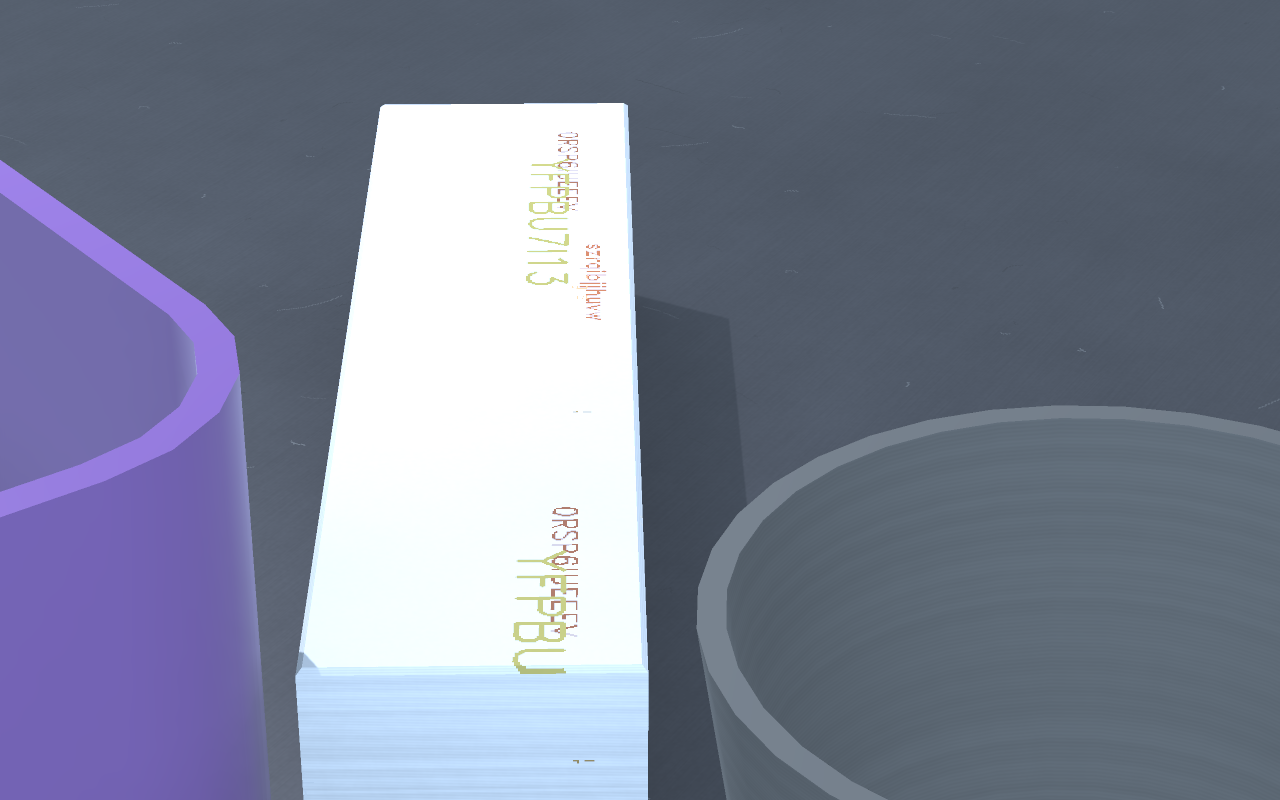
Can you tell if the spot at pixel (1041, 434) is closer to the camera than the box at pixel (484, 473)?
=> yep
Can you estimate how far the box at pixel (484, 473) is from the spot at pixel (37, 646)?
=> 92 mm
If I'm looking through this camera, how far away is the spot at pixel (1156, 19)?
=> 676 mm
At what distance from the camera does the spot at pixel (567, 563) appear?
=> 397 mm
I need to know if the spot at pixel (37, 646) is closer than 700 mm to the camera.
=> yep
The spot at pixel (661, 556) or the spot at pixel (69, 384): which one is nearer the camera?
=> the spot at pixel (69, 384)
